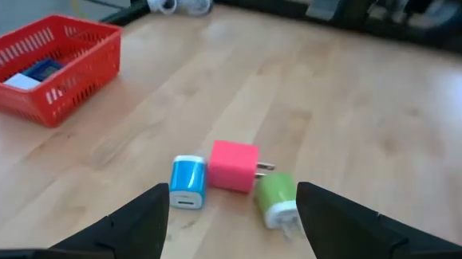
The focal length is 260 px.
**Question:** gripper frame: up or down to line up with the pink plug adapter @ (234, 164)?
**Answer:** Move down.

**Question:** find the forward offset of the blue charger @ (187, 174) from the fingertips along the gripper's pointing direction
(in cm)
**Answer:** 8.8cm.

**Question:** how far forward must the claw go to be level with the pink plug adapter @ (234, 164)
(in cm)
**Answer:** That'd be 10.3cm.

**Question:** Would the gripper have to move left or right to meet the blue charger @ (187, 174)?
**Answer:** Easy: left.

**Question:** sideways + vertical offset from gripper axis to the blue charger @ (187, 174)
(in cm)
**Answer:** It's 2.7cm to the left and 3.6cm down.

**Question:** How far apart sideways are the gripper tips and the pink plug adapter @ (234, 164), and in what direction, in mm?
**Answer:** It's 11mm to the right.

